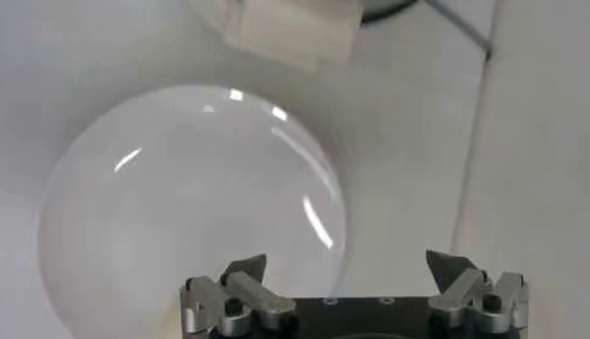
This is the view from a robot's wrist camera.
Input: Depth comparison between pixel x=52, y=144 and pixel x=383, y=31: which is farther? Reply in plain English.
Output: The farther one is pixel x=383, y=31.
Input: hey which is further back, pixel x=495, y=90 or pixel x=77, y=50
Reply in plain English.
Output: Pixel x=495, y=90.
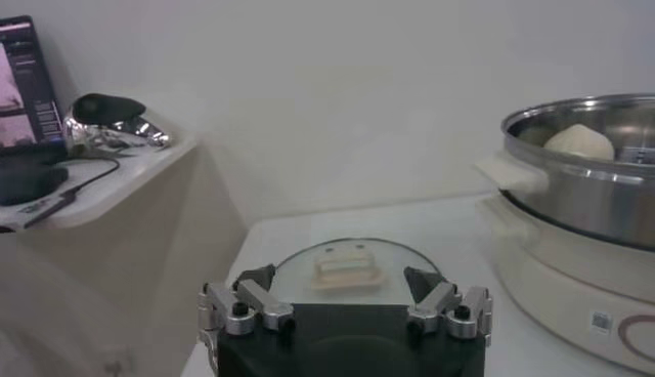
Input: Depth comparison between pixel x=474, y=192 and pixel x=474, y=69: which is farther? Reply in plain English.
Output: The farther one is pixel x=474, y=192.
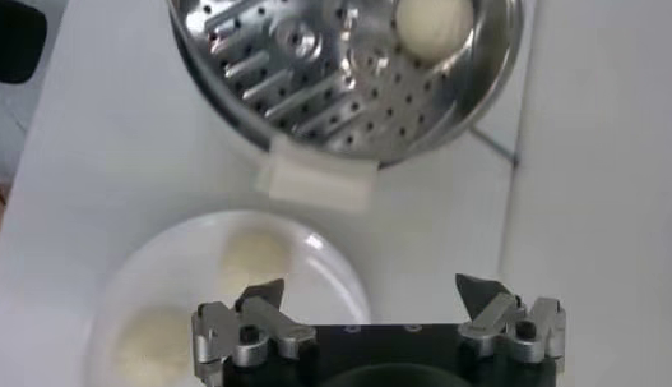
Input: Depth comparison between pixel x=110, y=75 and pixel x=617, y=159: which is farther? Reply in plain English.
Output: The farther one is pixel x=617, y=159.
